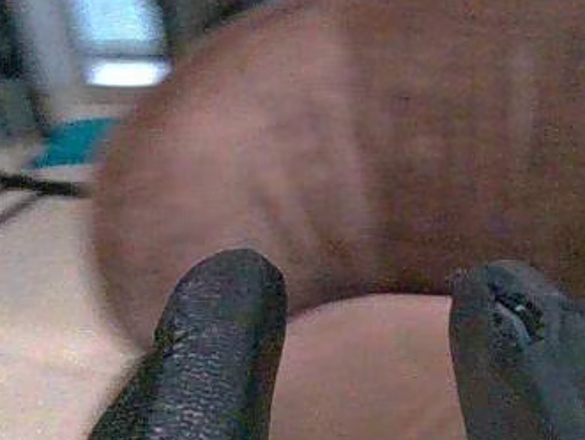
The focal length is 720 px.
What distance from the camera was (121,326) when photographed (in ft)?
2.47

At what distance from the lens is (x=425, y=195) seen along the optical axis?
0.79 m

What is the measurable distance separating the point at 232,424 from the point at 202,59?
76.2cm

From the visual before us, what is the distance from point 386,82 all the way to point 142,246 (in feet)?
1.03

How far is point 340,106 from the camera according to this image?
0.79 metres

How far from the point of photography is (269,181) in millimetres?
779

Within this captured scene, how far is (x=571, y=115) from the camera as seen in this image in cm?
72.2

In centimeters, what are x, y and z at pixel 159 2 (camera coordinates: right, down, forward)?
(-19.7, -32.3, 108.6)

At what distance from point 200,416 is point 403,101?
0.75m

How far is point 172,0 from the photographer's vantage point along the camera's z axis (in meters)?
1.11

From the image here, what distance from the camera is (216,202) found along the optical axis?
747 mm

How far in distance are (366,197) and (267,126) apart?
0.448 feet

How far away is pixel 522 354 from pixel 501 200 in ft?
2.37

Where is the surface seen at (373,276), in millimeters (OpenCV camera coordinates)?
(96, 67, 851)

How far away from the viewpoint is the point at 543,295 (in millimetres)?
81

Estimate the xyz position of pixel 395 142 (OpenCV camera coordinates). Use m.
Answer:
(0.112, -0.084, 0.790)

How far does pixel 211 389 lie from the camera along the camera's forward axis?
66mm

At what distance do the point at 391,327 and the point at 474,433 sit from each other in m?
0.72
